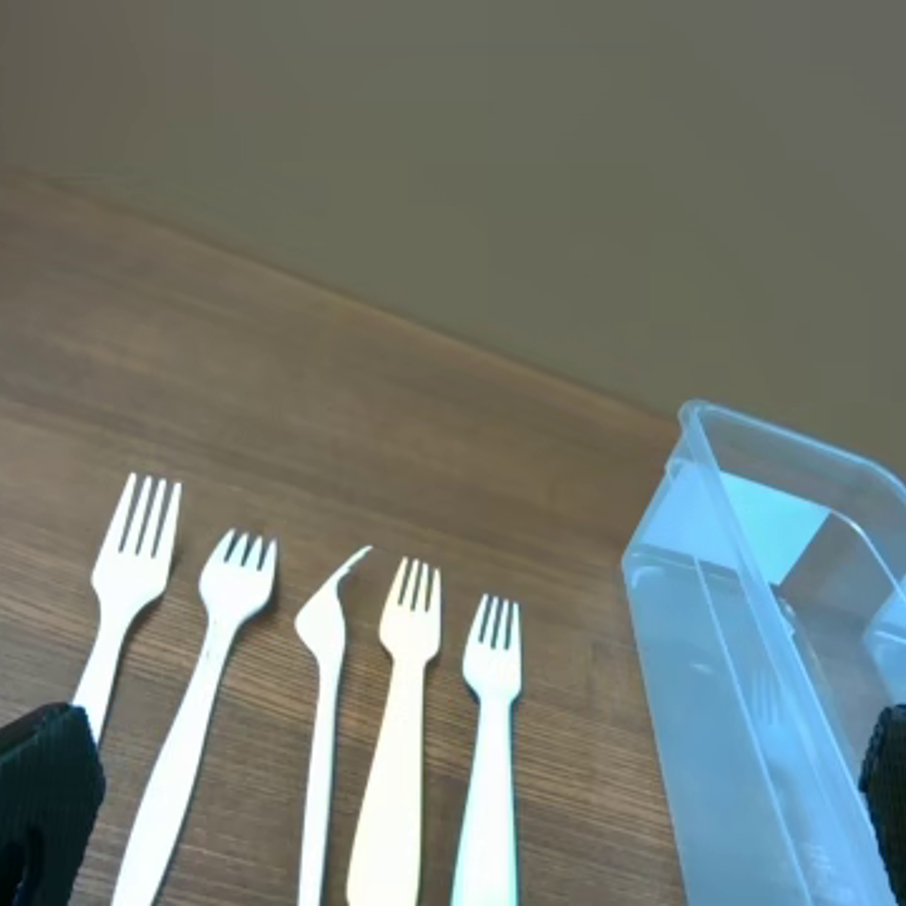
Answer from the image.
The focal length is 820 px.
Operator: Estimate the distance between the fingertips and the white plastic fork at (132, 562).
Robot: 10.5 inches.
